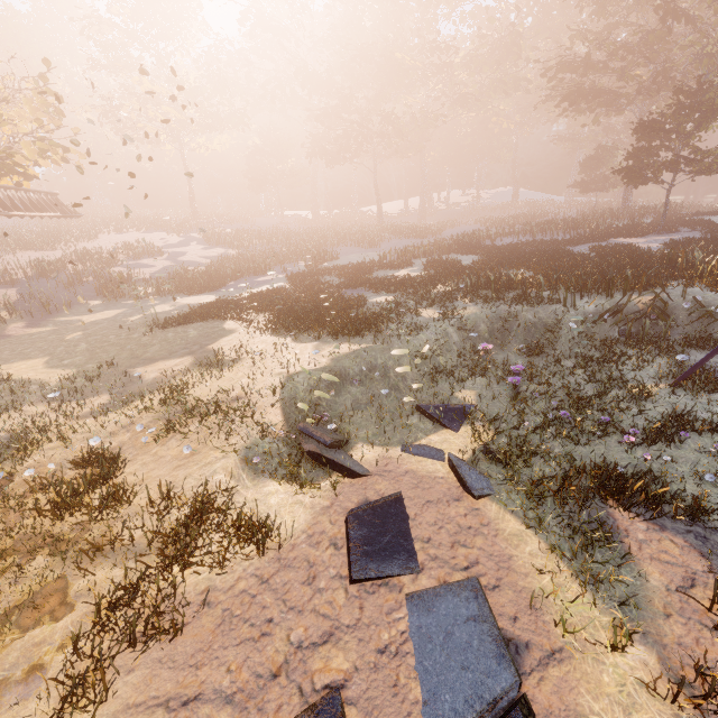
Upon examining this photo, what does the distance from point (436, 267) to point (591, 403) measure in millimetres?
15453

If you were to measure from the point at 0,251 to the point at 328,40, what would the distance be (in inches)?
1676

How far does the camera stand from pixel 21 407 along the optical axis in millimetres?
11305

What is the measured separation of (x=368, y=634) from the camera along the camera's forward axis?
188 inches

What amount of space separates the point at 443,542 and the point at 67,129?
89.0 m

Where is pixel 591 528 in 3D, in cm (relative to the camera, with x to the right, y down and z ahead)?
(377, 276, 582)

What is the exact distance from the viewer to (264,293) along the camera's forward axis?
2148cm

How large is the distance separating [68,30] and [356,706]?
363 ft

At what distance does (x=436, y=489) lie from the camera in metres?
7.00

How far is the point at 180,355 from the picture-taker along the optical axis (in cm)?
1443

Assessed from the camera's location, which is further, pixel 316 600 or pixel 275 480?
pixel 275 480

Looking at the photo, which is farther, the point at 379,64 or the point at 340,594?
the point at 379,64

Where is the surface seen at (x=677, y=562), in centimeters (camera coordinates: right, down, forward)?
(457, 293, 516)

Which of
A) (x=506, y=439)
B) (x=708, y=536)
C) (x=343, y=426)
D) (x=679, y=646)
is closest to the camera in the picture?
(x=679, y=646)

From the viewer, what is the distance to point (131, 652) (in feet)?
15.7

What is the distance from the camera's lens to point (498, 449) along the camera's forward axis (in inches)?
311

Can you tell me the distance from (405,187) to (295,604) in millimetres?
83061

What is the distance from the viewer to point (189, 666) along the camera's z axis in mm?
4590

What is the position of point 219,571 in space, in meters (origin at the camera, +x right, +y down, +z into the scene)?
(-2.29, 3.49, 5.89)

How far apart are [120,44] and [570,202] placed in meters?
64.0

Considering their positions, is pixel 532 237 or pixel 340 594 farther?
pixel 532 237

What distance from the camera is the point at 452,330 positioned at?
13055 millimetres

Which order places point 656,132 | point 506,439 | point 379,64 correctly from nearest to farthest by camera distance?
point 506,439 → point 656,132 → point 379,64
